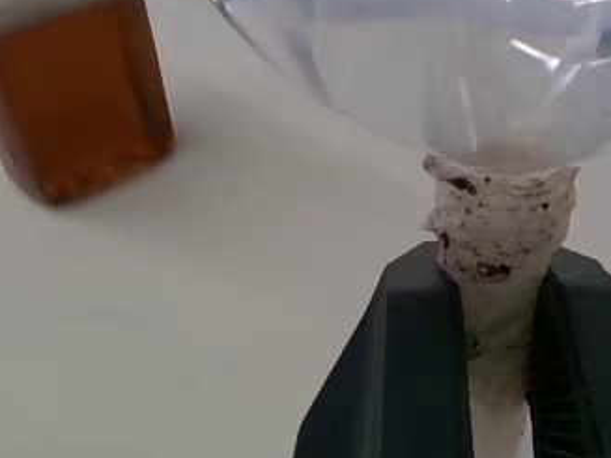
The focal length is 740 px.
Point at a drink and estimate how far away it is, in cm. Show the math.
Pixel: (66, 88)
Endpoints: (47, 19), (90, 192)
Span in pixels = √((90 - 47)² + (192 - 19)²) = 178 px
Physical span ≈ 6.0 cm
Depth = focal length × physical span / span in pixels = 740 × 6.0 / 178 = 24.9 cm
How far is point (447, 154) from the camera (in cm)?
7.4
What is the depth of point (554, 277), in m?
0.08
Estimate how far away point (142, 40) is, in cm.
25.3
